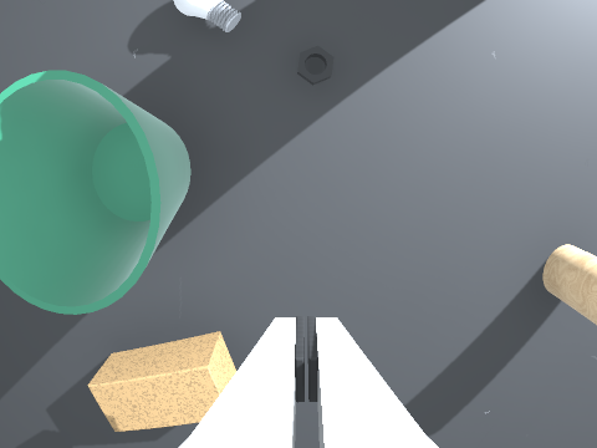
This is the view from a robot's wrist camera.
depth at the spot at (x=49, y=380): 22.3 cm
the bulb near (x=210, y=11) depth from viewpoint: 16.3 cm
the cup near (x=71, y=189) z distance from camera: 17.2 cm
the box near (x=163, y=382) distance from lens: 18.0 cm
